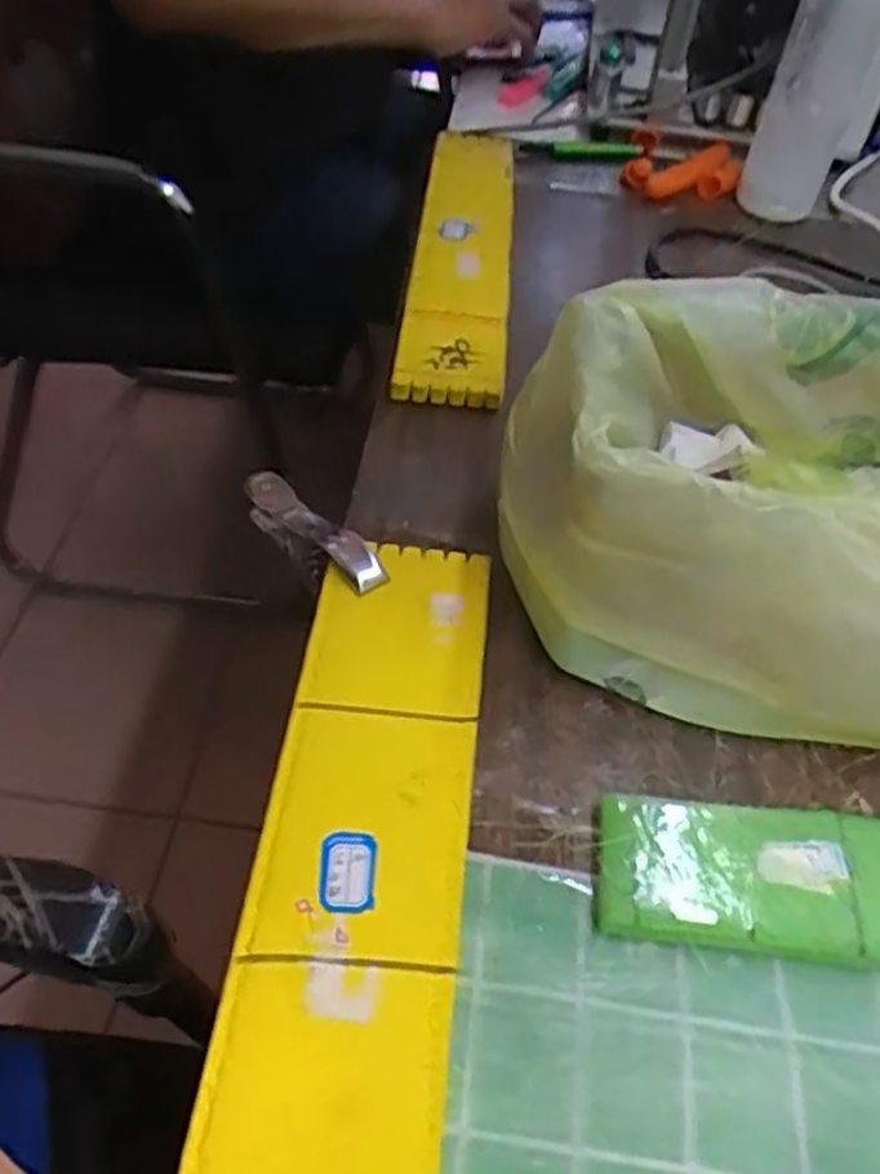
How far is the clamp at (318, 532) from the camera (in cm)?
47.5
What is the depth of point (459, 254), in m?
0.647
